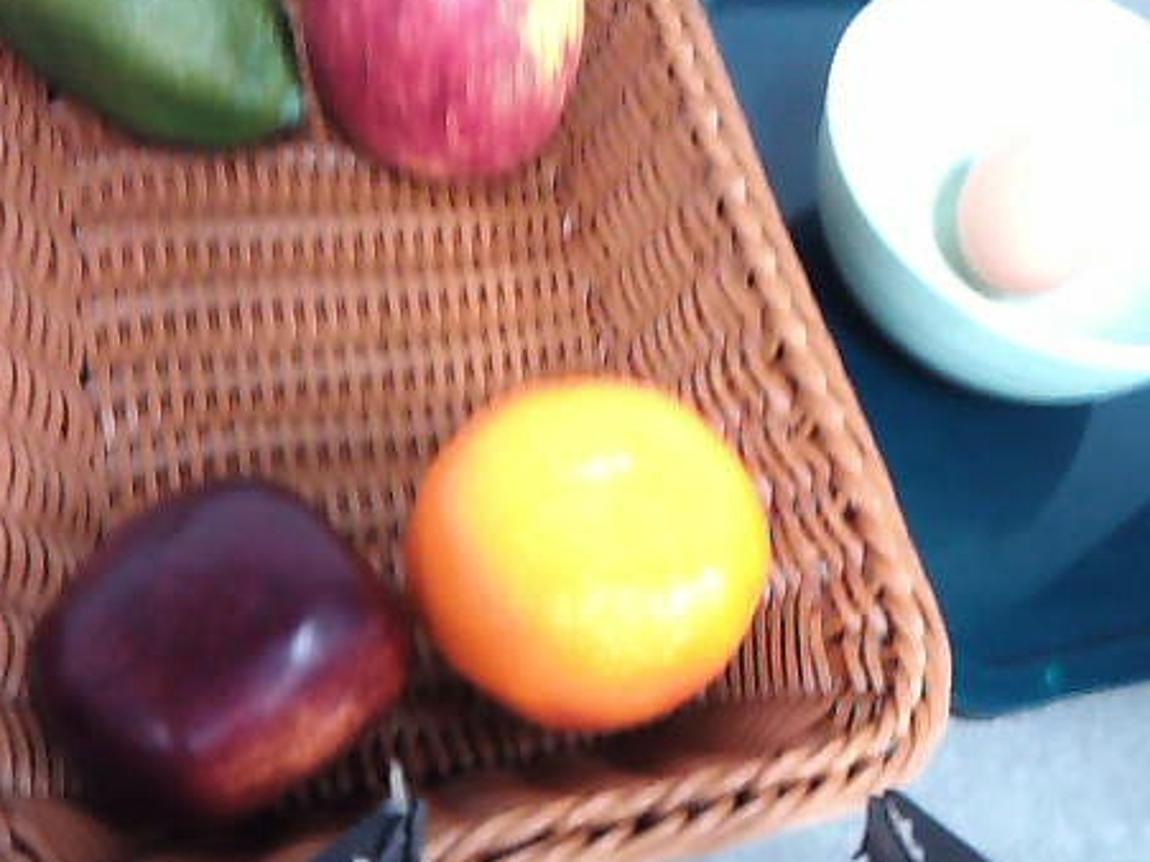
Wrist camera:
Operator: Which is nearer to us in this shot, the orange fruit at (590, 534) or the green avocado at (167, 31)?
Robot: the orange fruit
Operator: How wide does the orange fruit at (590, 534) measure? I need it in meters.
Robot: about 0.073 meters
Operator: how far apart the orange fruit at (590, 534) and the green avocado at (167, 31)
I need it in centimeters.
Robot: about 16.4 centimeters
